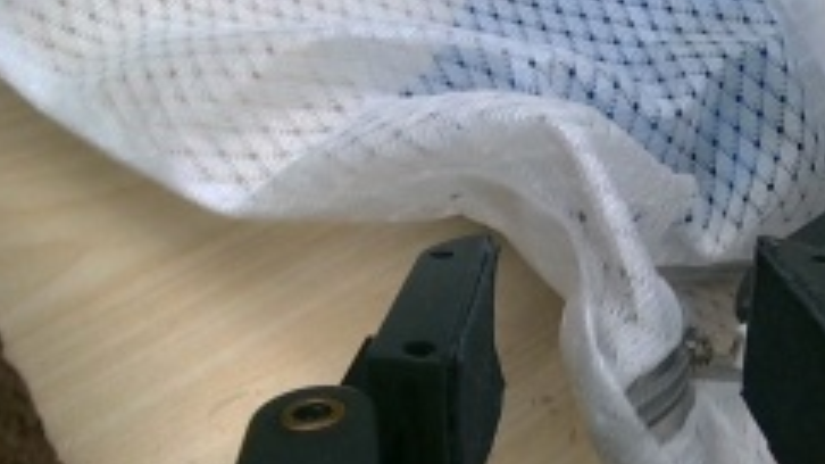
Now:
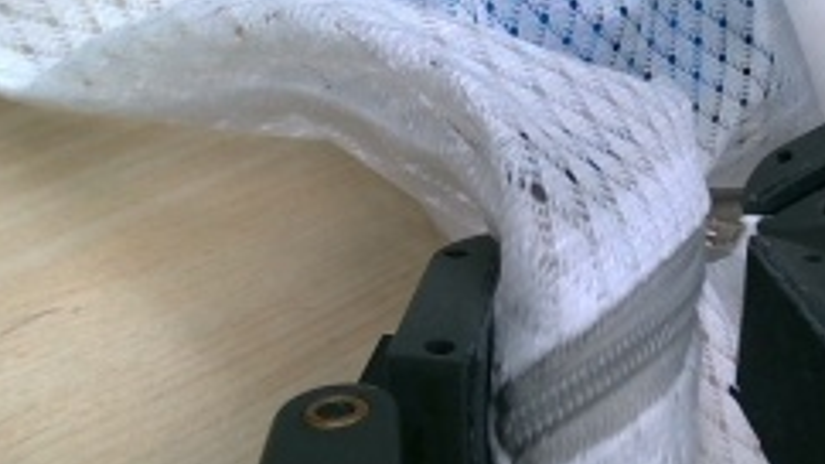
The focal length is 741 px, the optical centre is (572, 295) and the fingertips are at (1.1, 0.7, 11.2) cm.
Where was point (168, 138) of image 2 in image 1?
[345, 238]
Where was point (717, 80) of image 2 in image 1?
[752, 164]
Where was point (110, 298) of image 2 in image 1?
[281, 382]
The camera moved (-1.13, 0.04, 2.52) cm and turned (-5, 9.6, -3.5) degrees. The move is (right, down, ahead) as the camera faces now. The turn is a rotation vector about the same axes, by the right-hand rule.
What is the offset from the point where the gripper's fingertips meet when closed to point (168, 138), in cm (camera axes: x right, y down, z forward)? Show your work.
Same point in image 1: (345, 238)
Lens distortion: too large to triangulate
Estimated depth ≈ 15.2 cm
Right of the camera = (x − centre x) × depth ÷ focal length = (168 − 572) × 15.2 ÷ 741 = -8.3 cm
Down from the camera = (y − centre y) × depth ÷ focal length = (138 − 295) × 15.2 ÷ 741 = -3.2 cm
Offset = (right, down, depth) − fingertips = (-8.3, -3.2, 15.2) − (1.1, 0.7, 11.2) = (-9.4, -3.9, 4.0) cm
Between the fingers? no
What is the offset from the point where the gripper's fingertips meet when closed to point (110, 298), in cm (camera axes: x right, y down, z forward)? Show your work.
Same point in image 1: (281, 382)
Lens distortion: small, but the parallax is too slight for a reliable depth
Estimated depth ≈ 13.4 cm
Right of the camera = (x − centre x) × depth ÷ focal length = (110 − 572) × 13.4 ÷ 741 = -8.4 cm
Down from the camera = (y − centre y) × depth ÷ focal length = (298 − 295) × 13.4 ÷ 741 = 0.1 cm
Offset = (right, down, depth) − fingertips = (-8.4, 0.1, 13.4) − (1.1, 0.7, 11.2) = (-9.5, -0.6, 2.2) cm
Between the fingers? no
